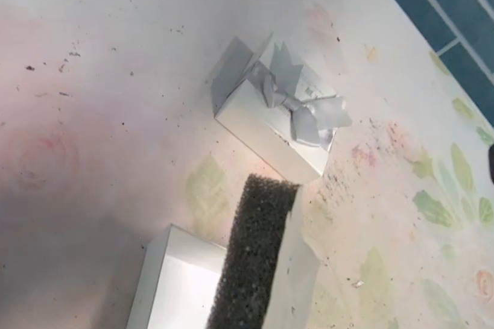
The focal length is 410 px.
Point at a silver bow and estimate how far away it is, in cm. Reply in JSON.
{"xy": [318, 115], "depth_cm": 27.5}
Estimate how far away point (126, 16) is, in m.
0.251
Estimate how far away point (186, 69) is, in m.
0.261
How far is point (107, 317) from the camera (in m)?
0.185
